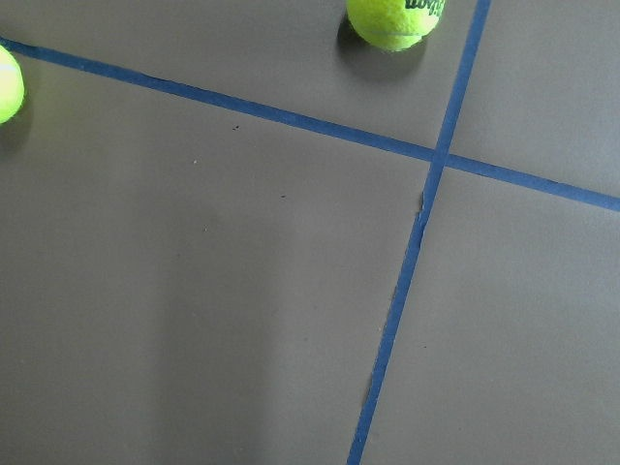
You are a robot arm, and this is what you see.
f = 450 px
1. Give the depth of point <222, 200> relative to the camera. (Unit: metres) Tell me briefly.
Point <222, 200> is at a depth of 0.353m.
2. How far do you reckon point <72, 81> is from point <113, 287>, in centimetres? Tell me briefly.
The 3D distance between point <72, 81> and point <113, 287> comes to 16.6cm.
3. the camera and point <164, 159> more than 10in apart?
Yep.
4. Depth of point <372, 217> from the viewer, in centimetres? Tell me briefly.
Along the camera's viewing axis, point <372, 217> is 35.1cm out.
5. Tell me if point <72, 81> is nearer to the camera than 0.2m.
Nope.
